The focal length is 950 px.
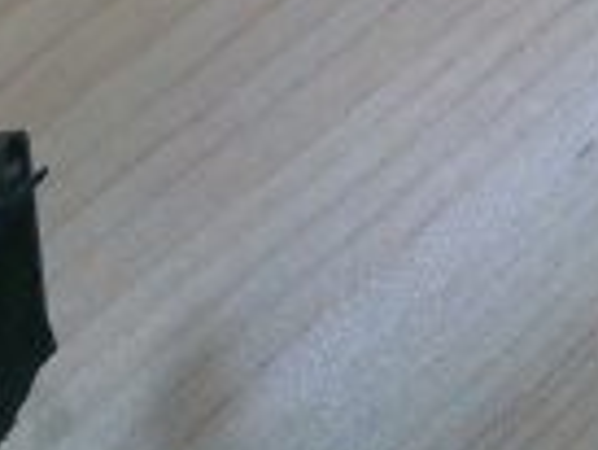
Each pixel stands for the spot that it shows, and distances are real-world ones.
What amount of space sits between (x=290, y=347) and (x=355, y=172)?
2.8 cm

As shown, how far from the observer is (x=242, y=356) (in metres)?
0.14

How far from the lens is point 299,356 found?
13.6 cm

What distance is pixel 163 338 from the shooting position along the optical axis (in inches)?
5.49

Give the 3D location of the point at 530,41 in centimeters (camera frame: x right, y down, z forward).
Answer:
(3.7, -2.9, 14.7)

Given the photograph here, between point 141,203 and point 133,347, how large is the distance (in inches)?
0.86

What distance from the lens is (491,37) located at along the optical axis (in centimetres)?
14.8

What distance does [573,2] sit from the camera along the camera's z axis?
14.8 cm

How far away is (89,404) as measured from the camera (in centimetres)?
13.8

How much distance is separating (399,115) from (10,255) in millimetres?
73

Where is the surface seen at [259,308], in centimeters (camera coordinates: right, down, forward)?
(-0.6, 1.2, 13.9)

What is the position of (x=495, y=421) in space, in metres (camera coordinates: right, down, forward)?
(0.027, 0.026, 0.131)

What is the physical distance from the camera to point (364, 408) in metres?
0.13

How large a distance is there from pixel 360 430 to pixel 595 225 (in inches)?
1.76

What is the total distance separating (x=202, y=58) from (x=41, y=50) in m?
0.03

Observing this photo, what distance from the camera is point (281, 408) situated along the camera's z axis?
134 mm

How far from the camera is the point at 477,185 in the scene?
0.14 meters
